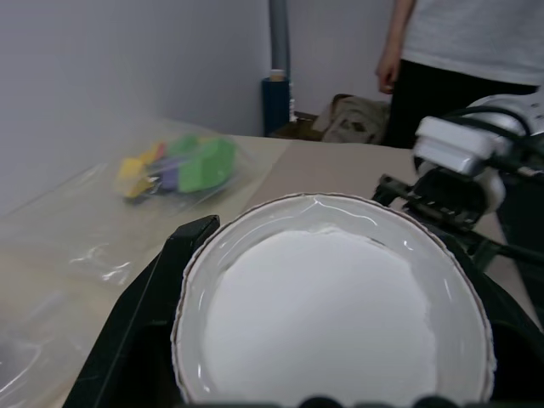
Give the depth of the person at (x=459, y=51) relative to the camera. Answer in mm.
861 millimeters
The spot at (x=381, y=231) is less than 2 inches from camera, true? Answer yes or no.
no
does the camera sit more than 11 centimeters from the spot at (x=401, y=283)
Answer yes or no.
no
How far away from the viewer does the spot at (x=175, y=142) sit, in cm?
60 centimeters
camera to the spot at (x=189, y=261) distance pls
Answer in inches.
3 inches
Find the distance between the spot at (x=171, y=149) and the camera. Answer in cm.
58 centimeters
